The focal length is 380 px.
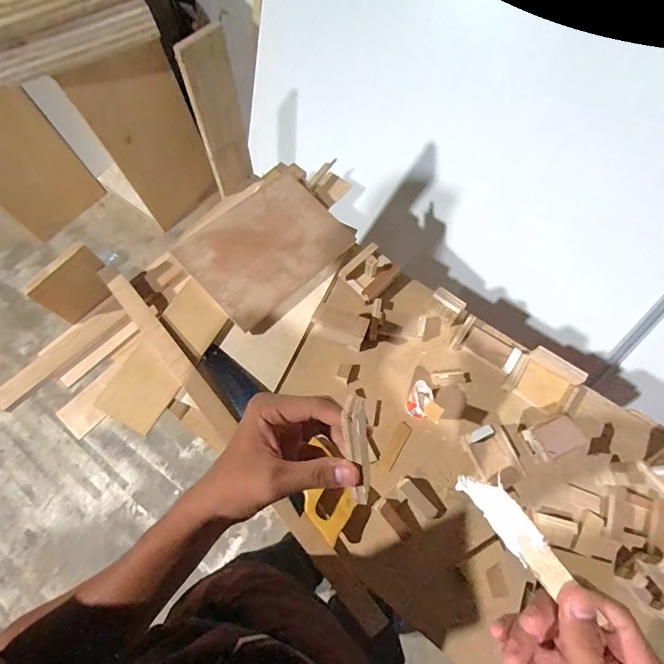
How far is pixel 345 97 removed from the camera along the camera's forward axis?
1209 millimetres

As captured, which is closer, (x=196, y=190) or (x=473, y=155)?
(x=473, y=155)

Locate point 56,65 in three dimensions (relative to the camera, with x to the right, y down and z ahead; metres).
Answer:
(-0.669, -0.648, 0.932)

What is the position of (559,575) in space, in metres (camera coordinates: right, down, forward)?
(0.139, 0.150, 0.235)

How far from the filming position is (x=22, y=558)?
1.34 metres

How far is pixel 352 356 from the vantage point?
755 millimetres

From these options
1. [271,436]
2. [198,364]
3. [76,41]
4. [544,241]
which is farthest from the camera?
[544,241]

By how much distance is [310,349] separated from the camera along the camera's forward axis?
2.525 ft

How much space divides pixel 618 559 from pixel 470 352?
403 mm

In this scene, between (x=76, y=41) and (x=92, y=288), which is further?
(x=76, y=41)

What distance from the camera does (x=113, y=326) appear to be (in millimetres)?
764

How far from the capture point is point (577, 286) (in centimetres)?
114.1

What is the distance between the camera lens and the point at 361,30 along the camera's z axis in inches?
43.40

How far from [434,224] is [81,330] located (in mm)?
1023

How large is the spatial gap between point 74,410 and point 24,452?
104.6 cm

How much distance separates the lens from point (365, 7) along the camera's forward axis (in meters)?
1.07

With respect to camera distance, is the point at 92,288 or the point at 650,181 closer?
the point at 92,288

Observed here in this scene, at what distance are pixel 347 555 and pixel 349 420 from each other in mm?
481

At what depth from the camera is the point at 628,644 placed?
0.734ft

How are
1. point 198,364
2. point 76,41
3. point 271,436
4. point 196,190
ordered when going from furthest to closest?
1. point 196,190
2. point 76,41
3. point 198,364
4. point 271,436

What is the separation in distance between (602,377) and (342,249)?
96.0 cm

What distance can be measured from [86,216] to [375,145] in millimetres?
1282

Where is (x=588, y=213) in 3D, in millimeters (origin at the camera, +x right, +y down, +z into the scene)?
(723, -334, 1081)
